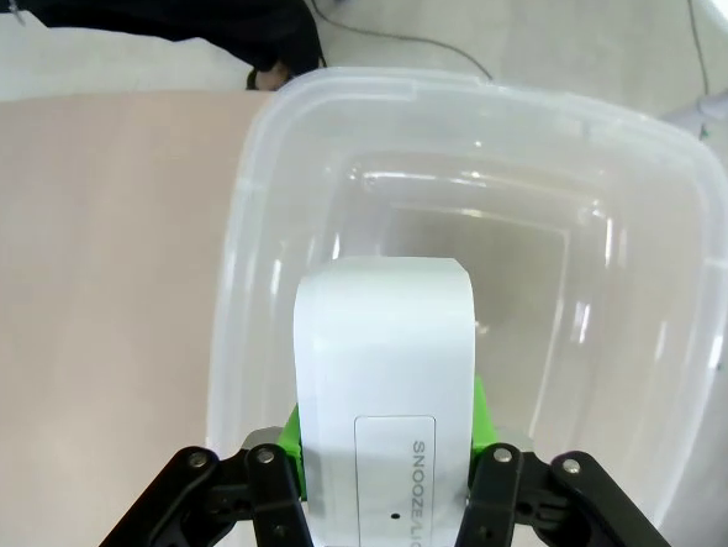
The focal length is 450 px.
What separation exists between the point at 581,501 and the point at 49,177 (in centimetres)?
39.5

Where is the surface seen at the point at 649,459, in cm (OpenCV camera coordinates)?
(13.7, 8.9, 17.1)

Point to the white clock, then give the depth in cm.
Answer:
[383,377], 10.5 cm

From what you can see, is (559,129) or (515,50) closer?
(559,129)

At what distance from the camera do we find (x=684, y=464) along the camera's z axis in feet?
0.499

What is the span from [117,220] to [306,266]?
0.535 ft

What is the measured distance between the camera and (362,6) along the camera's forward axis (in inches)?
44.10

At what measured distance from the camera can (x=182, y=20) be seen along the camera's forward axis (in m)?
0.469

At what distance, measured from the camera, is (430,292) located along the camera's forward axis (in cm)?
10.7

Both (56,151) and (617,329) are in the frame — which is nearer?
(617,329)

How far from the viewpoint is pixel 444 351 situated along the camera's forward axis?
0.104 m

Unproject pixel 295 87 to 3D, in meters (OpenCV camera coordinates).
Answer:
(-0.026, -0.071, 0.159)

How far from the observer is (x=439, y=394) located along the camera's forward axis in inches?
4.13

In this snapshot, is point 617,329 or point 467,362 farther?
point 617,329

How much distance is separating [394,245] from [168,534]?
206mm

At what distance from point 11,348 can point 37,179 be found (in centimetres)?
16.2

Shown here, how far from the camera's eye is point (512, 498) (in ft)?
0.274

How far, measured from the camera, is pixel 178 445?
0.303 m

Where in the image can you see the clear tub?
(664, 215)
